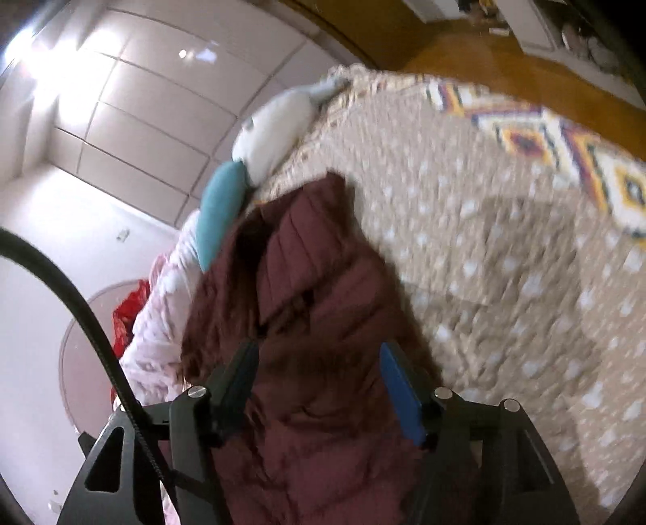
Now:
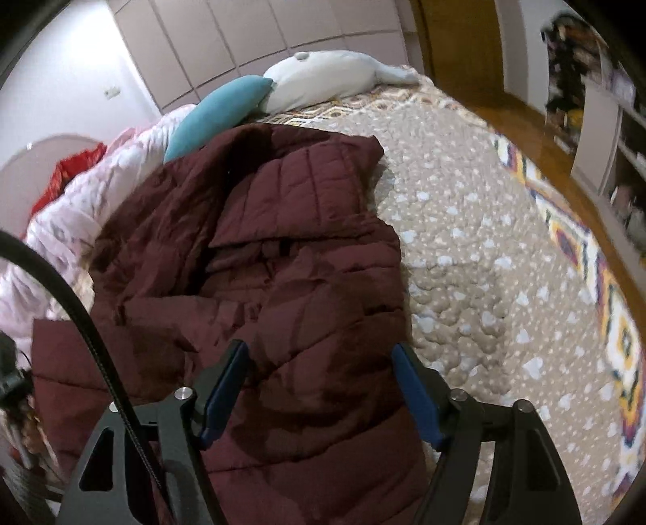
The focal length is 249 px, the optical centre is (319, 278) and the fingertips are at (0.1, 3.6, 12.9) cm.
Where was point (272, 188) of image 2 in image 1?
[279, 259]
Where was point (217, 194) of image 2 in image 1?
[246, 283]
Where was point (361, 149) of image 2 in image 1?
[324, 190]
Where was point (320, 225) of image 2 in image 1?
[317, 271]
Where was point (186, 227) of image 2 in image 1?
[237, 319]
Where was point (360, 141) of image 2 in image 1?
[320, 185]
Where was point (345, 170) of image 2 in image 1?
[317, 217]
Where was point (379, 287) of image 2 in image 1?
[371, 293]
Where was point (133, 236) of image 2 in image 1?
[207, 343]
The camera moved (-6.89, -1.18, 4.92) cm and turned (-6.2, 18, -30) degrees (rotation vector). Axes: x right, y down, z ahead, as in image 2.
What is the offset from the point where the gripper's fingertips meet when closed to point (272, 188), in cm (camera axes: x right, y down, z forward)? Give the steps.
In image 1: (279, 259)
Lens distortion: small
Without the rotation = (279, 259) rotated by (6.2, -18, 30) degrees = (219, 188)
Disparity in x = 219 - 272 = -53 px
Pixels from centre = 219 - 319 = -100 px
Depth = (focal length * move right - pixels from centre * move ahead) / disparity = (249 * (-6.89) - (-100) * 4.92) / (-53) = (-1715.61 - (-492)) / (-53) = -1223.61 / (-53) = 23.1 cm
Right of the camera ~ -4.6 cm
Down from the camera ~ -8.9 cm
Offset = (right, down, depth) - fingertips = (-4.6, -8.9, 23.1) - (0.1, 3.6, 12.9) = (-4.7, -12.5, 10.2) cm
Between the fingers? no
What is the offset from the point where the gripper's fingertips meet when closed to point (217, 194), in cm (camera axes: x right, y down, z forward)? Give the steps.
In image 1: (246, 283)
Lens distortion: too large to triangulate
Estimated depth ~ 24.1 cm
Right of the camera ~ -10.9 cm
Down from the camera ~ -9.1 cm
Offset = (right, down, depth) - fingertips = (-10.9, -9.1, 24.1) - (0.1, 3.6, 12.9) = (-11.0, -12.7, 11.2) cm
Between the fingers? no
